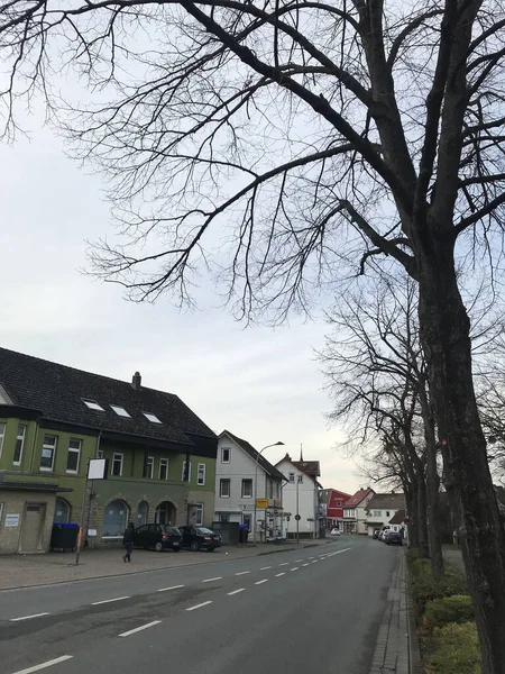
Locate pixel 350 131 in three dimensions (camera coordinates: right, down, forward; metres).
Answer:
(0.83, -1.74, 4.89)

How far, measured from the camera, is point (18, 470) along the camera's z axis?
26.3 metres

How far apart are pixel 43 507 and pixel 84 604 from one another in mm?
16086

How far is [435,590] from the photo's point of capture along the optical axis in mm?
9805

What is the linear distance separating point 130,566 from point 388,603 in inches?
412

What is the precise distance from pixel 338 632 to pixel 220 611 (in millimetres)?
2507

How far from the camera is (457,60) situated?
17.8 ft

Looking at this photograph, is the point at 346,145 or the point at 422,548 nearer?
the point at 346,145

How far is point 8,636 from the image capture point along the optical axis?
805cm

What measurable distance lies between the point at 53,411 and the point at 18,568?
11634 millimetres

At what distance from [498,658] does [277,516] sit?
5518cm

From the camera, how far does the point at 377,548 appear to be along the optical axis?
50938mm

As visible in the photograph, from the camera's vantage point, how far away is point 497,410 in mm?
21812

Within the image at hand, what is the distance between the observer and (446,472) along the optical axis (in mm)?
4453

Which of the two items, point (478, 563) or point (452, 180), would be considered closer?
point (478, 563)

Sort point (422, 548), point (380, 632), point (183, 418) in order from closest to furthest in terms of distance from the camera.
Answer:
point (380, 632) < point (422, 548) < point (183, 418)

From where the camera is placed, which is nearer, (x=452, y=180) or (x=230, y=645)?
(x=452, y=180)

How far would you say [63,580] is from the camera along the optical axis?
15766 millimetres

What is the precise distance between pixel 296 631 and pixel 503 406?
13450mm

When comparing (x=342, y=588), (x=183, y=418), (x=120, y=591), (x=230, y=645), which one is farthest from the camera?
(x=183, y=418)

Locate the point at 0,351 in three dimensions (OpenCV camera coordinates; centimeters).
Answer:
(-1322, 74, 3027)

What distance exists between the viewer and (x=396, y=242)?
21.9 ft

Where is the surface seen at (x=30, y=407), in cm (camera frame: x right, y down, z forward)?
(-1051, 333, 2736)
